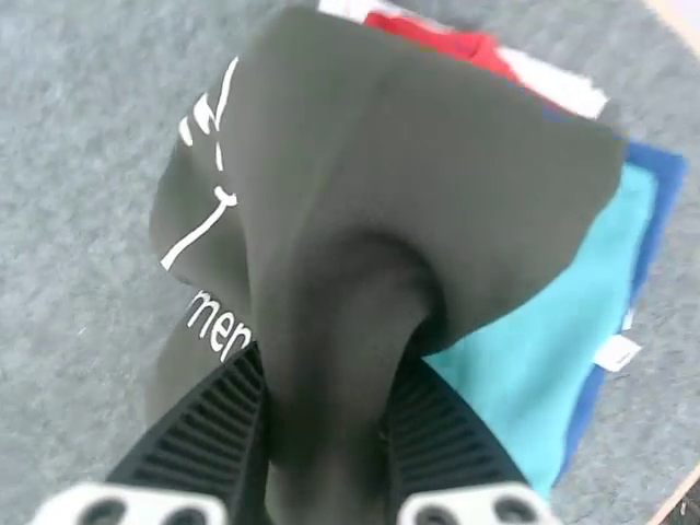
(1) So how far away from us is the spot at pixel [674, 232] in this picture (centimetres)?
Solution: 26.5 cm.
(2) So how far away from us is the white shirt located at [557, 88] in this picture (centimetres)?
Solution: 26.0 cm.
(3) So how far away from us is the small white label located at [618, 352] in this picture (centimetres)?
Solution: 25.9 cm.
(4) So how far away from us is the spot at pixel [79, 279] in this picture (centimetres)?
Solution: 24.4 cm.
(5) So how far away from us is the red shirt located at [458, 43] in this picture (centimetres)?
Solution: 23.7 cm.
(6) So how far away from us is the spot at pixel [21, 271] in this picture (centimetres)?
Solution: 24.3 cm.
